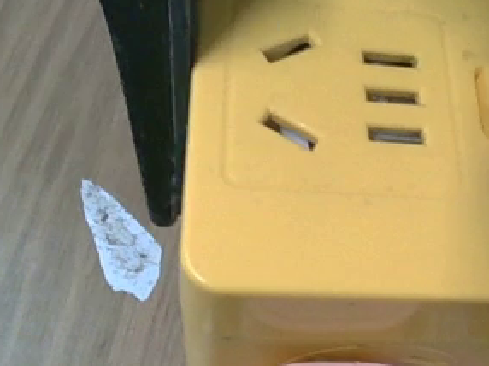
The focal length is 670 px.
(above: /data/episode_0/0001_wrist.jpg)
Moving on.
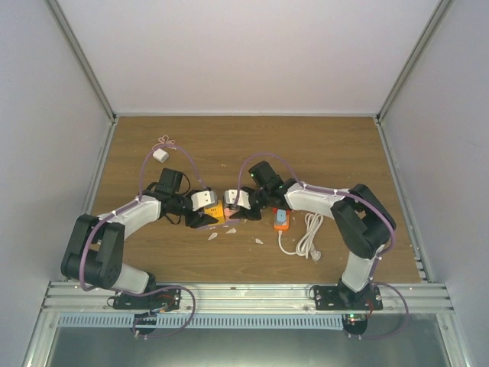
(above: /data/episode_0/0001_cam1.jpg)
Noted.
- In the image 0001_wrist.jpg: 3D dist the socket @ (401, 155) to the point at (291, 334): 3 cm.
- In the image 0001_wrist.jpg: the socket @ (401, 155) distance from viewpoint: 9 cm.
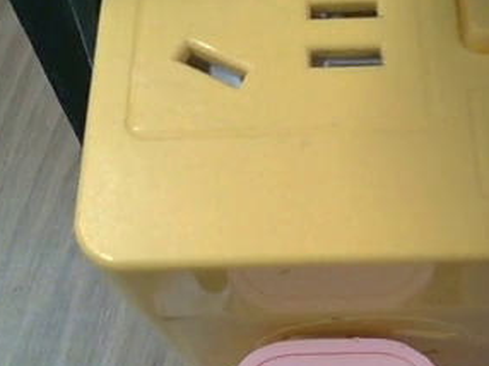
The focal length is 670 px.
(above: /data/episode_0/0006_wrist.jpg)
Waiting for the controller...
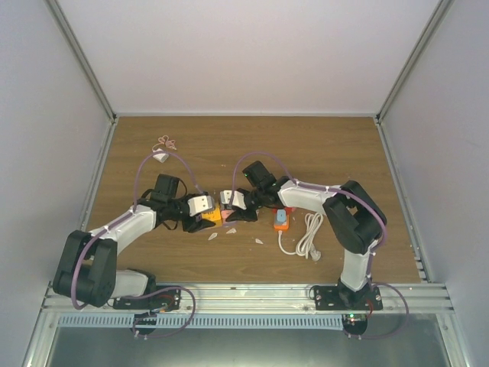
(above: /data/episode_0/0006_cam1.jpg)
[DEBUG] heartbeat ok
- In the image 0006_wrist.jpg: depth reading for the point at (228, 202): 6 cm.
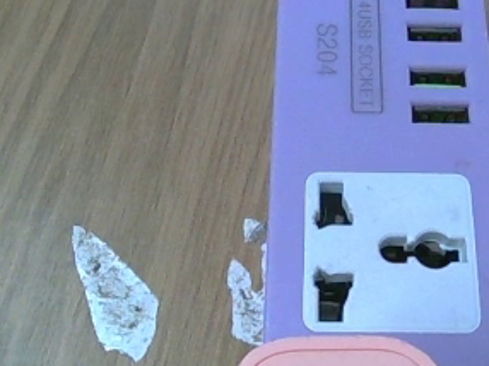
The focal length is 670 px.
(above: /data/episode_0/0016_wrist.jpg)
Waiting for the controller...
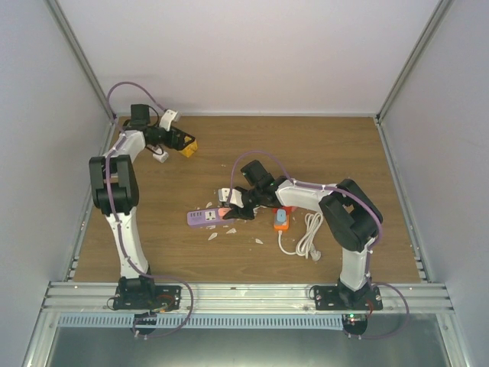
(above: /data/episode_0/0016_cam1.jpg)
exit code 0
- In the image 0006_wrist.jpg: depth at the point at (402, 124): 7 cm.
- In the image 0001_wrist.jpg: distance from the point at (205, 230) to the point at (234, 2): 4 cm.
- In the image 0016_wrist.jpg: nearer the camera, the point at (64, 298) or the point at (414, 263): The point at (414, 263).
